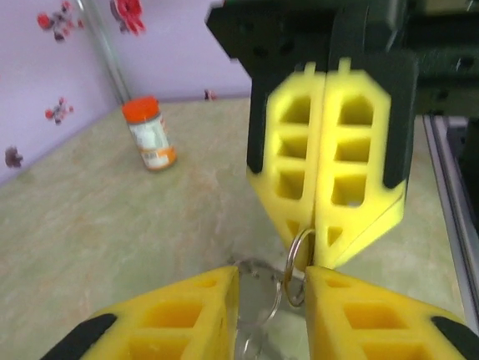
What lateral offset separates the small orange-capped bottle at 142,113 from the gripper's fingertips? In centimetres, please.
Answer:
19.1 centimetres left.
Suppose you drive the end effector forward by 19 centimetres. Would you still come up short of the small orange-capped bottle at 142,113? (Y/N)
Answer:
Y.
